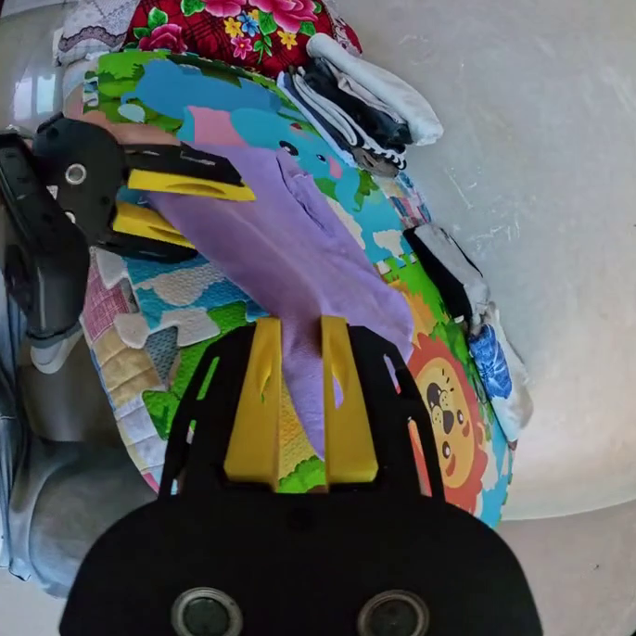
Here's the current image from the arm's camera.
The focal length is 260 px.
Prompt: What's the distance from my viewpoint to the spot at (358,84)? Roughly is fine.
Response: ~0.49 meters.

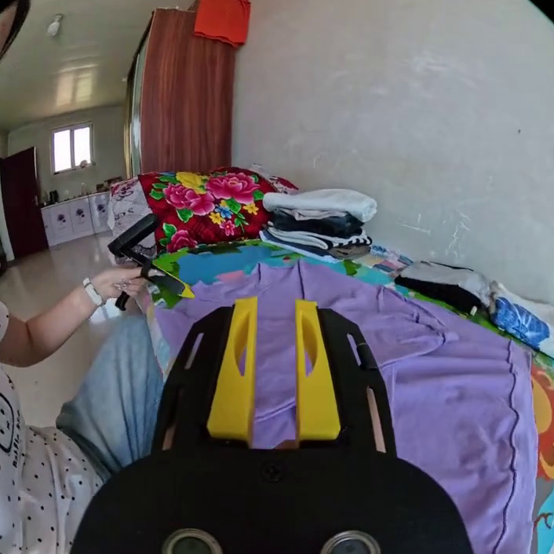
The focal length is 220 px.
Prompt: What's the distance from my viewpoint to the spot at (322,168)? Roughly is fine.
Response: ~1.11 meters.

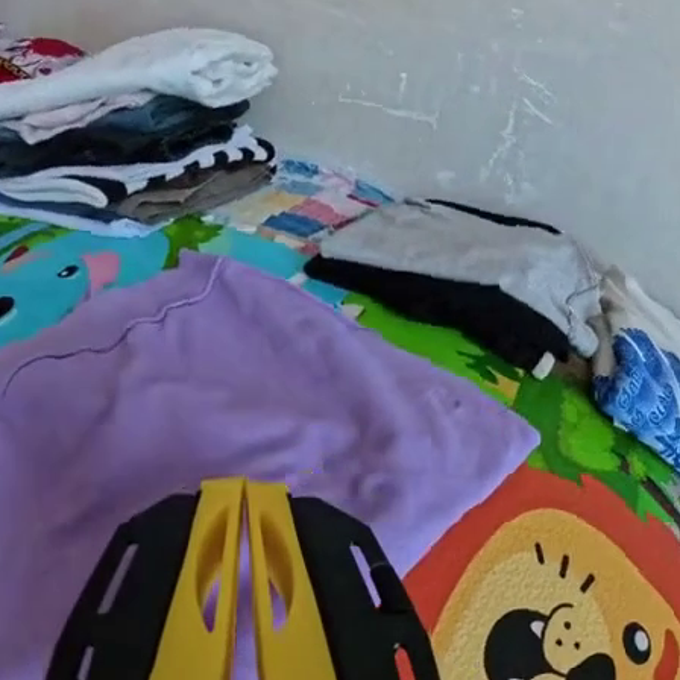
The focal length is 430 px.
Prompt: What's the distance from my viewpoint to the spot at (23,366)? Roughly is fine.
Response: ~0.27 meters.

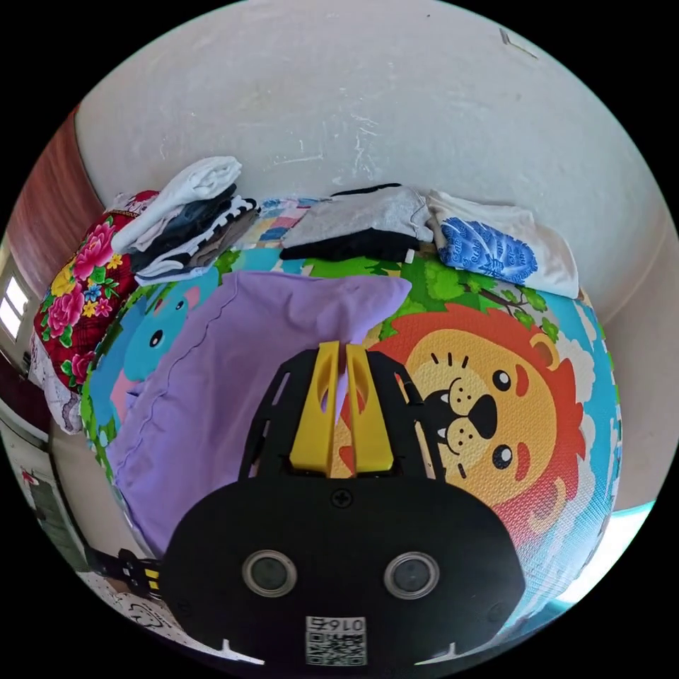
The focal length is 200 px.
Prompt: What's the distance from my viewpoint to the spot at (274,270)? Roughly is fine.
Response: ~0.38 meters.

